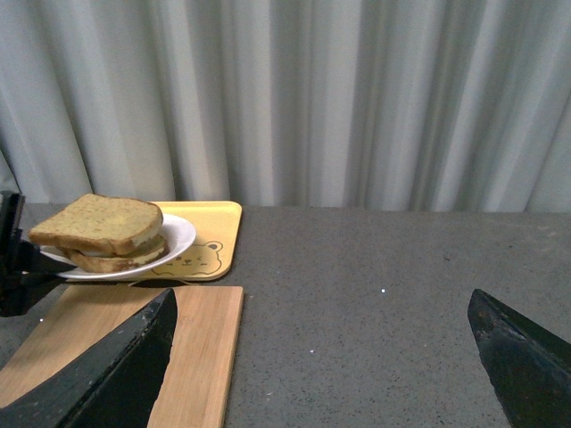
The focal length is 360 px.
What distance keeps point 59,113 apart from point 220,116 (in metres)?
0.290

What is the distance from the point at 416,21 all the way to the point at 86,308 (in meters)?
0.637

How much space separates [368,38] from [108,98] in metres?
0.449

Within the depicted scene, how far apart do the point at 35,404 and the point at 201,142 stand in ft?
2.072

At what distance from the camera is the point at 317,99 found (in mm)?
638

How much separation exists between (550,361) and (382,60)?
630mm

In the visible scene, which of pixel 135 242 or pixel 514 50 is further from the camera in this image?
pixel 514 50

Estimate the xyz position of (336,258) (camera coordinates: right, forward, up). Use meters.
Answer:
(0.081, 0.569, -0.064)

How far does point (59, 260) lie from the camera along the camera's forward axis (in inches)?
17.10

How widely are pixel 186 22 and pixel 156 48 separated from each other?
0.084 meters

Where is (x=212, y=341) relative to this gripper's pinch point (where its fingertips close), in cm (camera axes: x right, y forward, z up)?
(-9.0, 29.6, -11.5)

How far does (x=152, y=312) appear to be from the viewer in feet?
0.282

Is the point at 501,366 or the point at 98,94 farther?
the point at 98,94

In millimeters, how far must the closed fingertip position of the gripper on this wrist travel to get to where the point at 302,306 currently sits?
385

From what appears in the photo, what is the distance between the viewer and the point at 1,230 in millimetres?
349

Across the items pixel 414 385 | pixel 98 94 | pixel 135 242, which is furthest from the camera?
pixel 98 94

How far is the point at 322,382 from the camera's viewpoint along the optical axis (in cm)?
37.7

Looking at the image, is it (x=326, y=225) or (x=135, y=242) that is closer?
(x=135, y=242)

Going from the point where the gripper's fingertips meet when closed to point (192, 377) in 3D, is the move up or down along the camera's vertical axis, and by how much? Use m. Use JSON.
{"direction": "down", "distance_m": 0.140}

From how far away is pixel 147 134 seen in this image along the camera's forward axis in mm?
653

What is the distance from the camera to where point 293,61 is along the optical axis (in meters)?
0.621

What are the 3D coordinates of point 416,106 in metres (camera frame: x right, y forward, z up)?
(0.227, 0.616, 0.195)

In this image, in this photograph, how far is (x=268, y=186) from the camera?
715 mm

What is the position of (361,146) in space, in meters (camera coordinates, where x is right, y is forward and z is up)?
(0.145, 0.680, 0.137)

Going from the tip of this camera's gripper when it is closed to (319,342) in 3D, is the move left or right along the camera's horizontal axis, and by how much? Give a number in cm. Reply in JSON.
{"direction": "right", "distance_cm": 3.2}

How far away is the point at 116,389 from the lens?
2.78 inches

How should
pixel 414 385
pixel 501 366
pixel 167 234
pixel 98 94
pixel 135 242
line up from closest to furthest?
pixel 501 366 < pixel 414 385 < pixel 135 242 < pixel 167 234 < pixel 98 94
